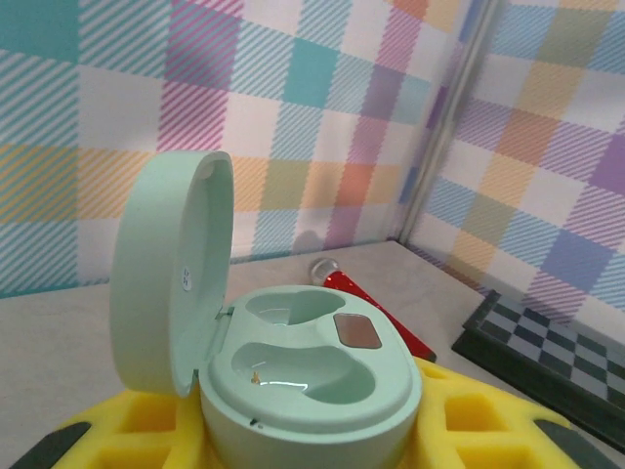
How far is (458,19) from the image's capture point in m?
0.728

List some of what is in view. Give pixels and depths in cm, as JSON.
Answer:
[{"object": "green case", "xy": [312, 382], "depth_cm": 6.9}]

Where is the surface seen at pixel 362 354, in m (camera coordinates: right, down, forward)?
(0.010, 0.022, 0.070)

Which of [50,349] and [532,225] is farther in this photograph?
[532,225]

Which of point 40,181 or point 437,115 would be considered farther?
point 437,115

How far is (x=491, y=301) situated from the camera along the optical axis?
62.4 cm

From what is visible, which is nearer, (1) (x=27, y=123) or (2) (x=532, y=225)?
(1) (x=27, y=123)

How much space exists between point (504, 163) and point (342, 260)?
0.383m

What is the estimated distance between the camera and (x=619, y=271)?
64.0cm

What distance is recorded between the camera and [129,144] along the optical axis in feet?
1.492

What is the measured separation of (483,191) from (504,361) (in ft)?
1.335

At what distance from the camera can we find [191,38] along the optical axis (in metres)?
0.447

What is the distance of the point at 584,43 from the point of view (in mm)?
651

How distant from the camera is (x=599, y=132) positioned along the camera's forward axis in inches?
25.44

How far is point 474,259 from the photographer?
82.5 cm

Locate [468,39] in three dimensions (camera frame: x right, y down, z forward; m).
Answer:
(0.325, -0.395, 0.766)

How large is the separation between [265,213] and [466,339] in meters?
0.360
